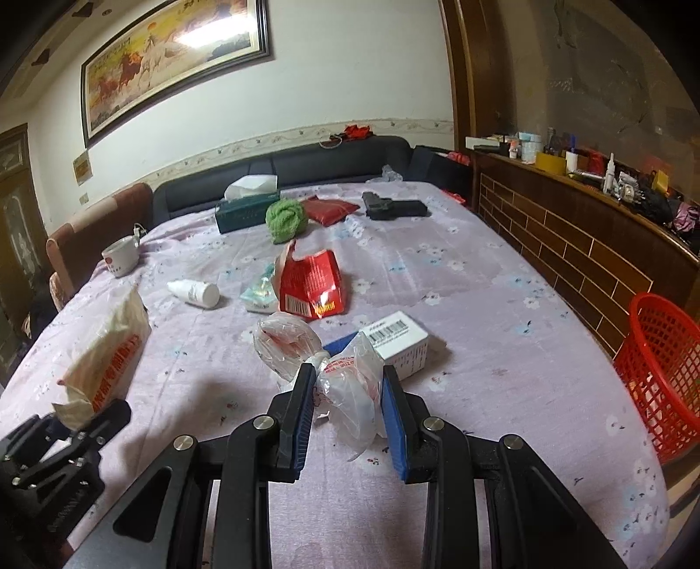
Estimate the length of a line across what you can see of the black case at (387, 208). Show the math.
Physical size ≈ 12.2 cm
Endpoints: (364, 204), (428, 215)
Apparent size = √((428 − 364)² + (215 − 204)²) = 65 px
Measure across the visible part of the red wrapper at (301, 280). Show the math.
Physical size ≈ 6.9 cm
Endpoints: (273, 284), (340, 275)
Apparent size = √((340 − 273)² + (284 − 275)²) = 68 px
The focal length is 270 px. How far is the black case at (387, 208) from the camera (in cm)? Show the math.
Depth = focal length × physical size ÷ apparent size = 270 × 12.2 ÷ 65 = 50.7 cm
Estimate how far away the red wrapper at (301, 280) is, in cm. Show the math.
Depth = focal length × physical size ÷ apparent size = 270 × 6.9 ÷ 68 = 27.4 cm
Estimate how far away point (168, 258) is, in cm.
45.2
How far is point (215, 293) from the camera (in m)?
0.297
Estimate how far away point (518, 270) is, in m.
0.289
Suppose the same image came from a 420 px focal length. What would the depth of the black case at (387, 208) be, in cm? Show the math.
Depth = focal length × physical size ÷ apparent size = 420 × 12.2 ÷ 65 = 78.8 cm
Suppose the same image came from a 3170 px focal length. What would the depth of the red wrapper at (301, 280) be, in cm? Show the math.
Depth = focal length × physical size ÷ apparent size = 3170 × 6.9 ÷ 68 = 321.7 cm
